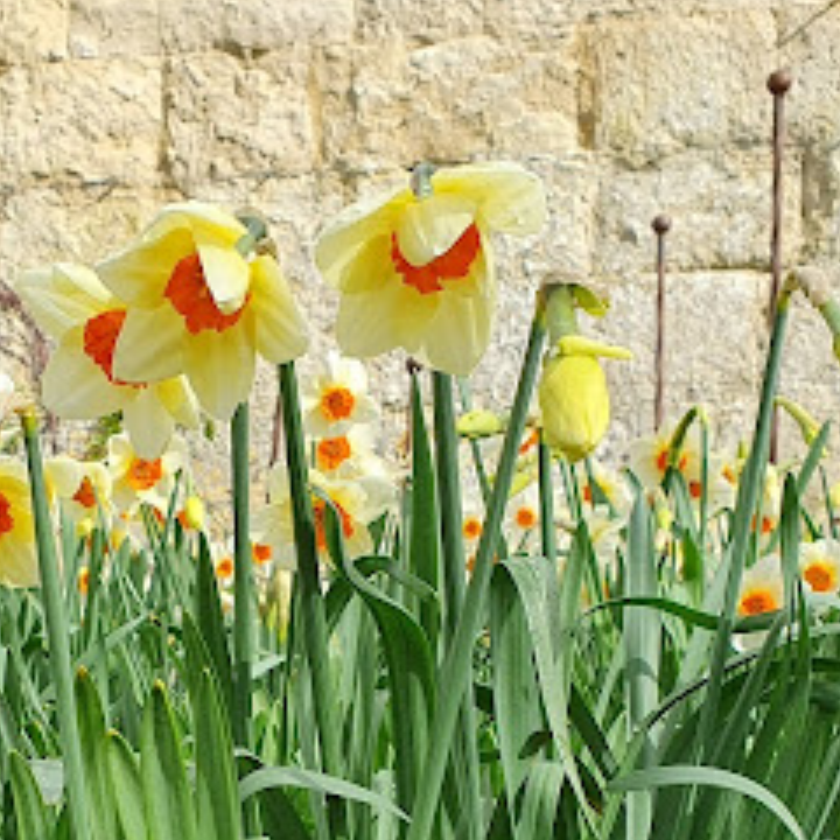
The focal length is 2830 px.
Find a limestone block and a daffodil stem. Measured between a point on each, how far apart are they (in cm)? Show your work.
Limestone block: pixel (453, 103), depth ≈ 357.8 cm
Daffodil stem: pixel (243, 572), depth ≈ 106.0 cm
Difference across the image ≈ 83.6 cm
Depth difference = 357.8 - 106.0 = 251.8 cm
Distance = sqrt(difference across the image^2 + depth difference^2) = sqrt(83.6^2 + 251.8^2) = 265.3 cm
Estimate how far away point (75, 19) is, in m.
3.653
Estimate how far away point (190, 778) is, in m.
0.905
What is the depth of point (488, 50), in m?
3.561
